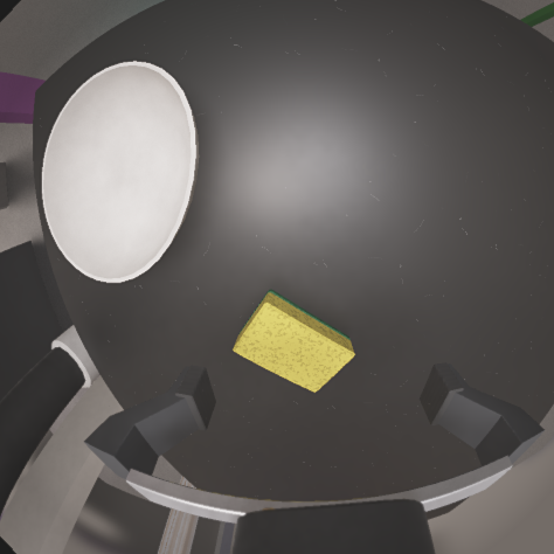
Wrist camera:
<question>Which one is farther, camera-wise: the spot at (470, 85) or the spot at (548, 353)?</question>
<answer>spot at (548, 353)</answer>
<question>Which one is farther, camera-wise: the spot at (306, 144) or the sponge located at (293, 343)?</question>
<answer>sponge located at (293, 343)</answer>
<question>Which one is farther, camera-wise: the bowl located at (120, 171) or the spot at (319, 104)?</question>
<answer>bowl located at (120, 171)</answer>
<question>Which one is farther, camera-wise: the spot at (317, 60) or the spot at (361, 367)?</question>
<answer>spot at (361, 367)</answer>
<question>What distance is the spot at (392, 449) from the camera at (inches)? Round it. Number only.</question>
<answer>11</answer>
